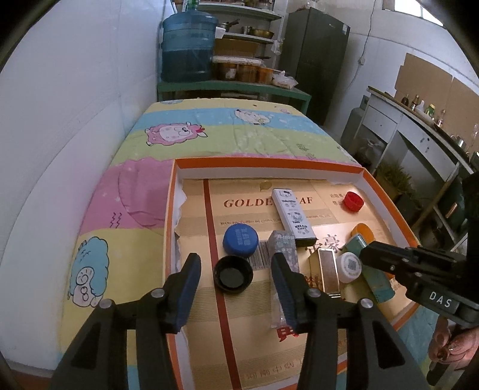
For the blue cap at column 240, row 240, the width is 1.1 in.
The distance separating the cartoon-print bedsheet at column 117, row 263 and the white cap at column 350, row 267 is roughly 8.5 in.
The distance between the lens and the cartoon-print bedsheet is 5.3 in.
